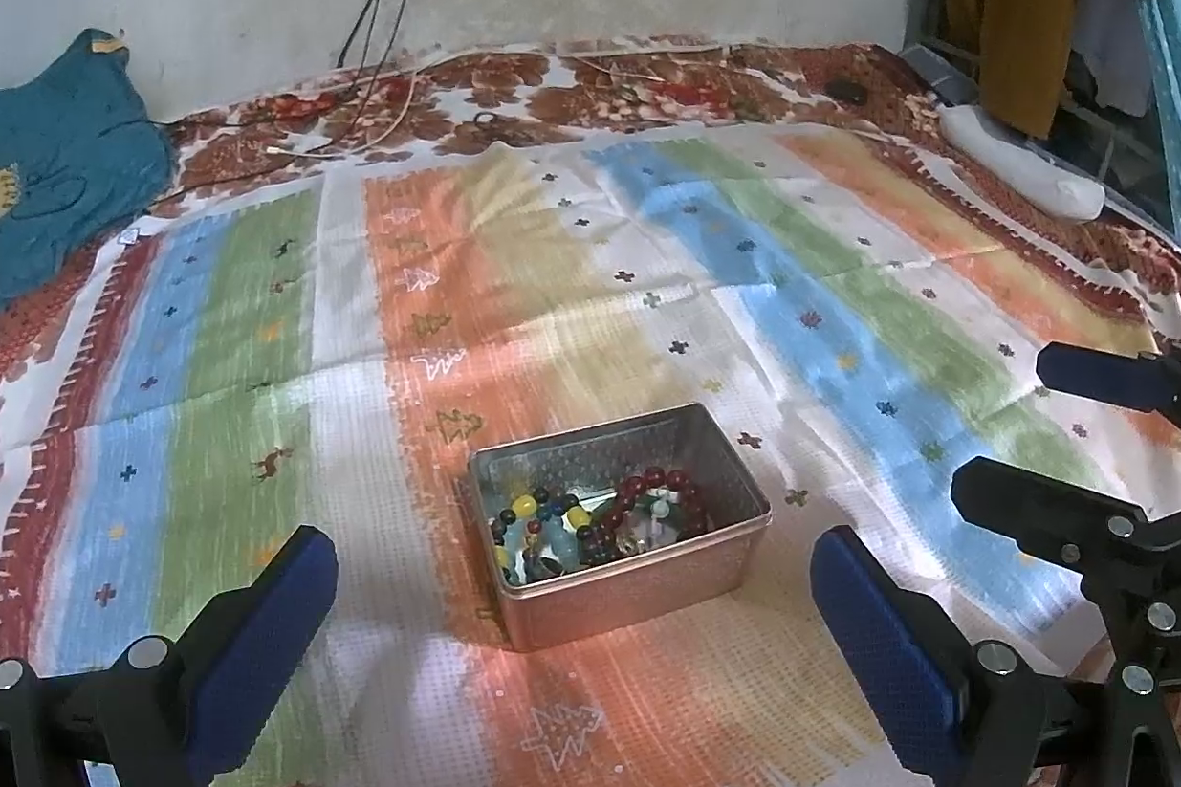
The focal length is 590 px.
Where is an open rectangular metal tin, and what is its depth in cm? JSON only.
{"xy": [640, 592], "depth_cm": 27.8}
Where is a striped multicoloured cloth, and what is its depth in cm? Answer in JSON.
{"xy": [276, 362], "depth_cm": 45.1}
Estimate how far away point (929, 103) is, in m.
1.011
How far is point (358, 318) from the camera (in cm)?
50.0
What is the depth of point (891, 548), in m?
0.315
